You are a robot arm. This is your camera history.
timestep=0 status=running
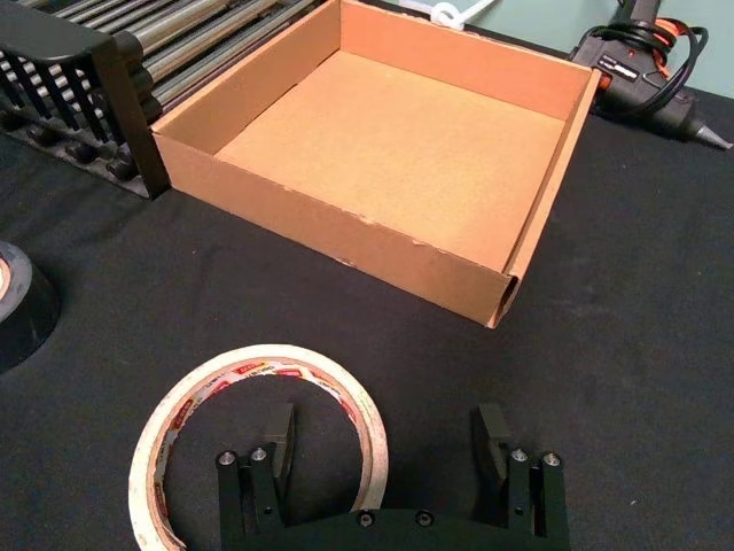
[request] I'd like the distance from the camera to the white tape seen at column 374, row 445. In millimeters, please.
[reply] about 171 mm
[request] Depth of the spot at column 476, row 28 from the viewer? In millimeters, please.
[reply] about 408 mm
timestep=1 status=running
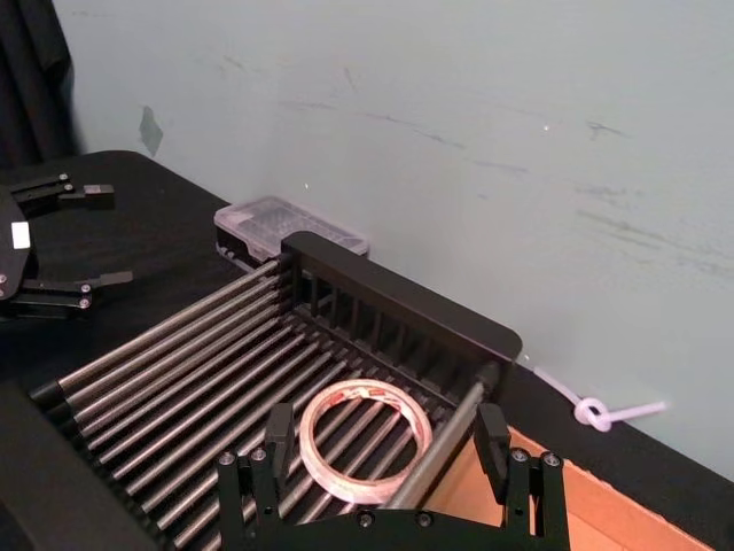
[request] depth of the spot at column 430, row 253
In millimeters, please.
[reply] about 440 mm
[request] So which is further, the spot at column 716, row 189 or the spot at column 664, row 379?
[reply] the spot at column 664, row 379
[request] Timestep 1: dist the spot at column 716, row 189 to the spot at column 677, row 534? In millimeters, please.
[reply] about 207 mm
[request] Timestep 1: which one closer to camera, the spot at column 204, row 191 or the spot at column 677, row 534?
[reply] the spot at column 677, row 534
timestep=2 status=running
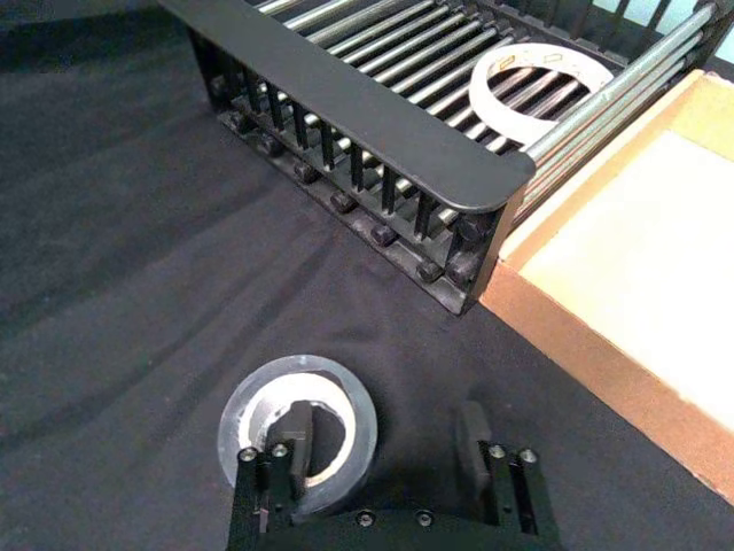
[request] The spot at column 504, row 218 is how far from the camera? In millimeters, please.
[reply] about 162 mm
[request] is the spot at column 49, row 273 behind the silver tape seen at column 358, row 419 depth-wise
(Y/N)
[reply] Y
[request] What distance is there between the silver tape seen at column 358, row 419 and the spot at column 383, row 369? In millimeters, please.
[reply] about 38 mm
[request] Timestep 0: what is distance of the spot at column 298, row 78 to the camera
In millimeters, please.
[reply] about 331 mm
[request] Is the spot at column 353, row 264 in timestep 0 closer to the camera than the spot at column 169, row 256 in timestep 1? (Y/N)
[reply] Y
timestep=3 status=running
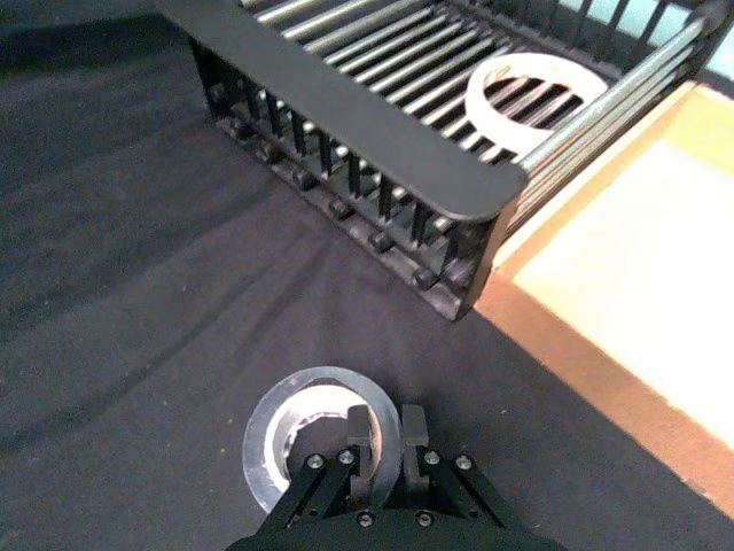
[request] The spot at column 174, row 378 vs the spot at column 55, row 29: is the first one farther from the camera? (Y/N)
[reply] N
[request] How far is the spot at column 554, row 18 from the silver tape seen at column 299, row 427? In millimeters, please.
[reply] about 356 mm
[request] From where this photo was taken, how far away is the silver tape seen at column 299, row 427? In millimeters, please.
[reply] about 190 mm
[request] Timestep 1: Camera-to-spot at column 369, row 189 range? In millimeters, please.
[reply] about 459 mm
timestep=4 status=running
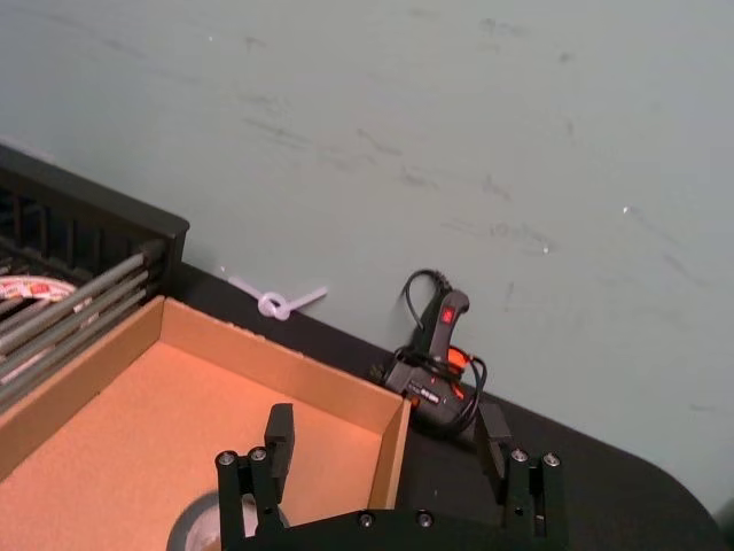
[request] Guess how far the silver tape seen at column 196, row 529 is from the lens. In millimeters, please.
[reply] about 229 mm
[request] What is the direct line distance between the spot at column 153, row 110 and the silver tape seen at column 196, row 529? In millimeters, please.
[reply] about 342 mm
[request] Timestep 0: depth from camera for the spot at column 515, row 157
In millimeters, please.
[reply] about 293 mm
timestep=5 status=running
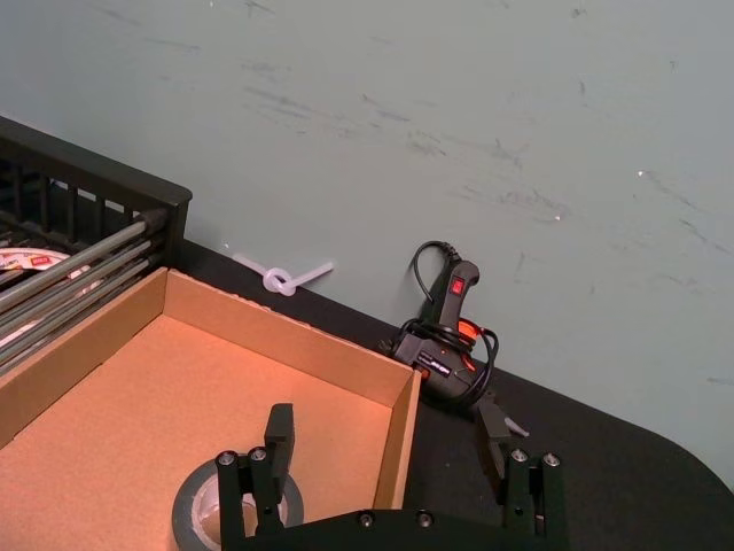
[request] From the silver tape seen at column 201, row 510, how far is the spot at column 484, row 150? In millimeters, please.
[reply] about 297 mm
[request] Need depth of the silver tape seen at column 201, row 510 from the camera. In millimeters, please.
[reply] about 207 mm
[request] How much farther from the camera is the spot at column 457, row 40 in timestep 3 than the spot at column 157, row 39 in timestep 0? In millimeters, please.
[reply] 129 mm
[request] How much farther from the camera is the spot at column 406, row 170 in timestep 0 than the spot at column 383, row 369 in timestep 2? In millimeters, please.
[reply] 72 mm
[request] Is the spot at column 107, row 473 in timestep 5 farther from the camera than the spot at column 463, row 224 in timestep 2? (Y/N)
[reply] Y
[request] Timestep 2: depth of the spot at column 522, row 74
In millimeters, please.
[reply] about 314 mm
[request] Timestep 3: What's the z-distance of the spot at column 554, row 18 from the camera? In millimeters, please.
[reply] about 349 mm
